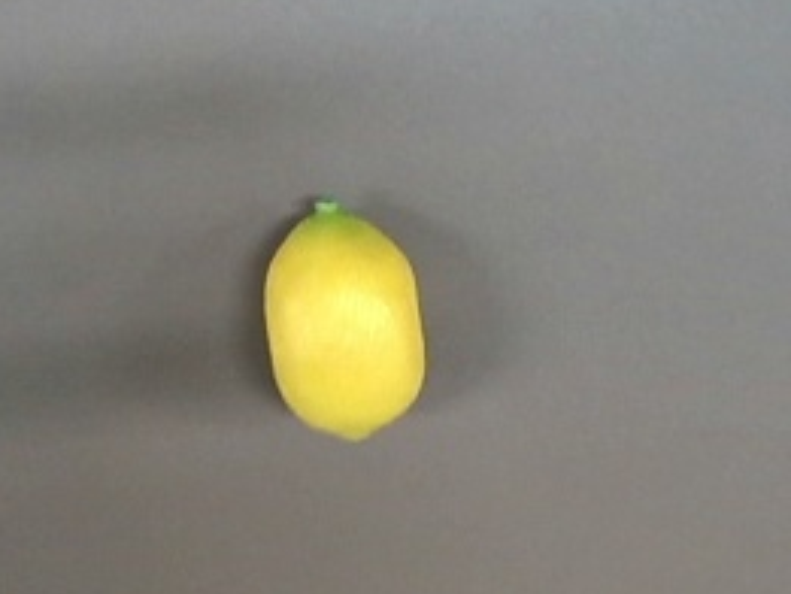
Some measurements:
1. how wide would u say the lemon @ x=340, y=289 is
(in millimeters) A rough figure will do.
About 57 millimetres, judging by the image.
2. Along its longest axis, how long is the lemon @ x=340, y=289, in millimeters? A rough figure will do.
Roughly 91 millimetres at its longest.
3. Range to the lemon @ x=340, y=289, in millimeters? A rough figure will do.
That's 425 millimetres.
